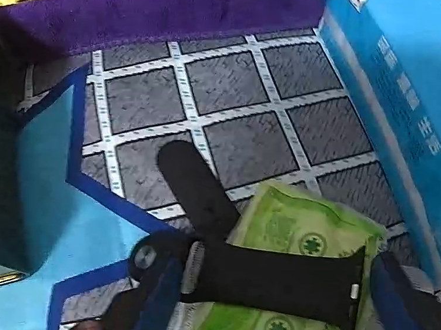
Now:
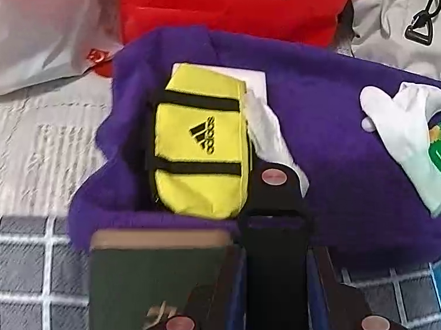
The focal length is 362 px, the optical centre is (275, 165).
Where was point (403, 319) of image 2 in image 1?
[272, 97]
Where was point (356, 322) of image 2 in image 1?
on the gripper
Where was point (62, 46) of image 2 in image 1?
out of view
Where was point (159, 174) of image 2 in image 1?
out of view
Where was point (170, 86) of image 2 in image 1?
out of view
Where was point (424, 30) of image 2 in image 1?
out of view
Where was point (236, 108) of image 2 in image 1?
out of view
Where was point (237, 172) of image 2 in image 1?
out of view
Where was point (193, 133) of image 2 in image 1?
out of view
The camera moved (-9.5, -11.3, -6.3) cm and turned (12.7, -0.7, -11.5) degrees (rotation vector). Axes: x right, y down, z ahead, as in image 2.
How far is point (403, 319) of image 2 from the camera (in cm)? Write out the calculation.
Match in image 1: (272, 97)
Lens distortion: too large to triangulate
Depth ≈ 25.0 cm
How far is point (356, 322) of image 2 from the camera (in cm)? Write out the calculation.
Match in image 1: it moves with the camera, so can't triangulate
Depth ≈ 8.1 cm
